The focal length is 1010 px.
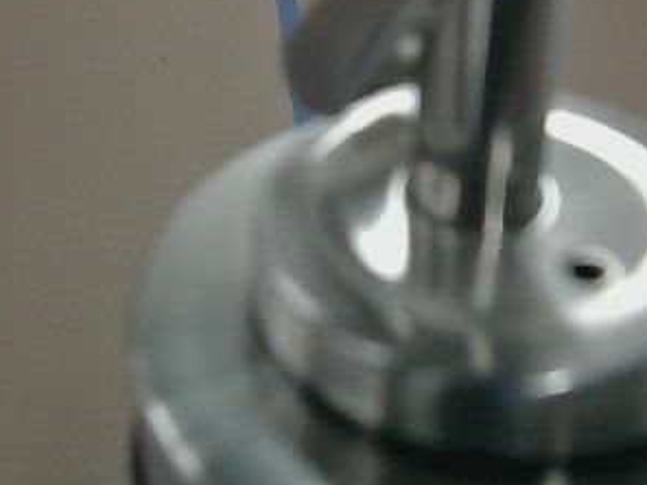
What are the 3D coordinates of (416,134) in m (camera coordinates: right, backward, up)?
(0.014, -0.151, 0.016)

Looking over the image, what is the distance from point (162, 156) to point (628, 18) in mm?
243

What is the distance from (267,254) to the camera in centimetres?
15.2

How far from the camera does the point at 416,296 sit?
0.472 ft

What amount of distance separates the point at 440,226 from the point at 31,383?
21.5cm

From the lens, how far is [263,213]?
15.9cm

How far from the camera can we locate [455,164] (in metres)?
0.15

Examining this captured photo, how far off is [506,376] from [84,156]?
30.1 cm

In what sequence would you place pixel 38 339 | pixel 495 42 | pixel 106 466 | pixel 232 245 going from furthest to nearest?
pixel 38 339 > pixel 106 466 > pixel 232 245 > pixel 495 42

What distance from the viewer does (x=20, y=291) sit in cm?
35.6

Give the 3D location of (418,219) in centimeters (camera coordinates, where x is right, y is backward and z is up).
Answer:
(1.4, -15.3, 0.4)

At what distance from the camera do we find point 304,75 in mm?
151

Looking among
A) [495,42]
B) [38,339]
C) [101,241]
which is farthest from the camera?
[101,241]

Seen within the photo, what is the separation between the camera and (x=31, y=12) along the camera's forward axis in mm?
477

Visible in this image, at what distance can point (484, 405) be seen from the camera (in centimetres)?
13.6

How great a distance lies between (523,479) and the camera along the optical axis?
0.464ft

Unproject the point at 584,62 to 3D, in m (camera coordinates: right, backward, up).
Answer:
(0.122, -0.464, 0.084)

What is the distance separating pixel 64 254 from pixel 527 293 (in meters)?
0.26

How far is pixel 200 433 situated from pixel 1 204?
0.26 m

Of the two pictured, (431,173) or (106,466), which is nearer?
(431,173)

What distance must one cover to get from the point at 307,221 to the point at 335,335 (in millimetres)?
21

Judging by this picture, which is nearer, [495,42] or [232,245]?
[495,42]

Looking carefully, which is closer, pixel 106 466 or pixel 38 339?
pixel 106 466
